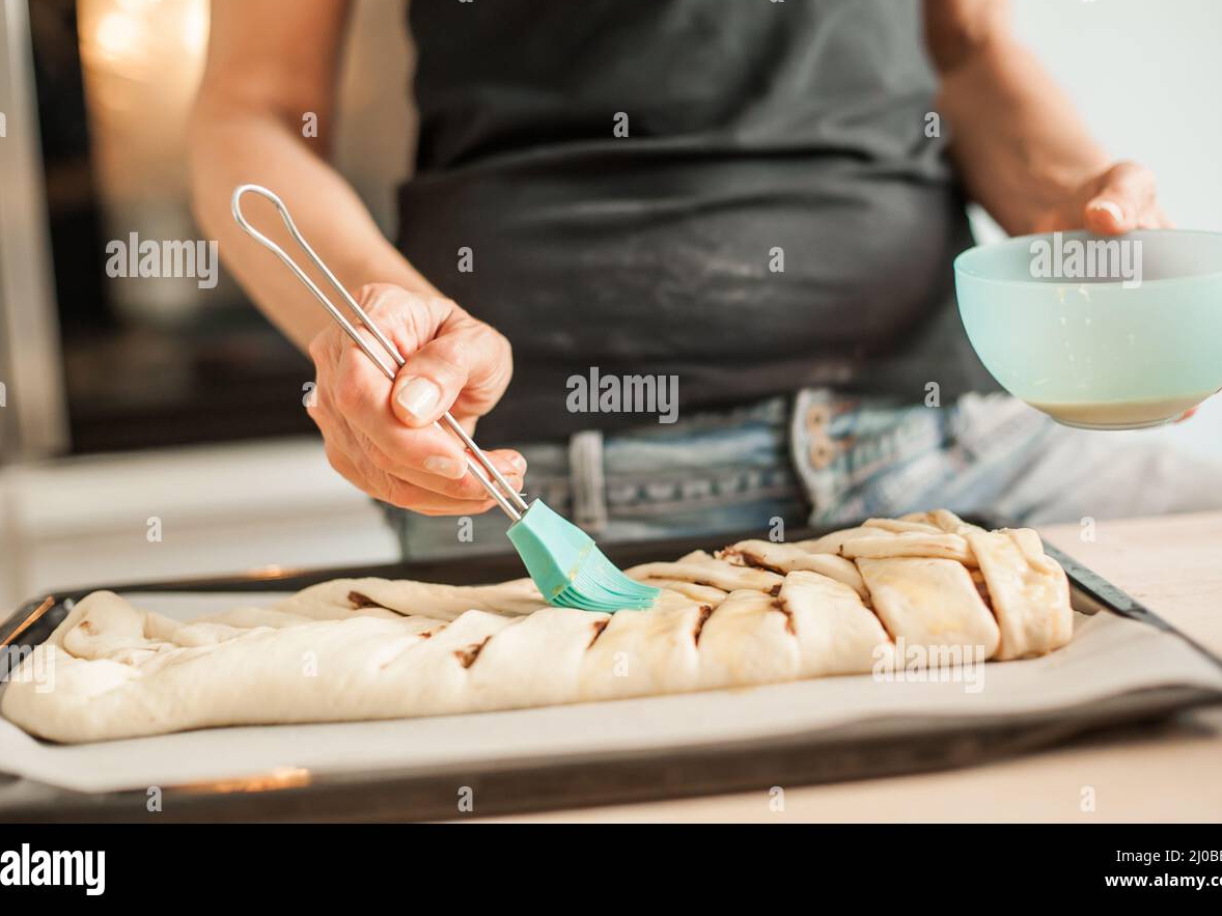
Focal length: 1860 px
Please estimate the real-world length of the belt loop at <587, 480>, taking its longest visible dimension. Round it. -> 5 centimetres.
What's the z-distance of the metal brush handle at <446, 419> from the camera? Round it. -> 71 centimetres.
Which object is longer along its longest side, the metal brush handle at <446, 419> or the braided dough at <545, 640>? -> The braided dough.
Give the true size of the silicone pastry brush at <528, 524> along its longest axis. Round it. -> 21 centimetres.
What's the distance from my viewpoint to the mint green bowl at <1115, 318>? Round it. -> 68 centimetres.
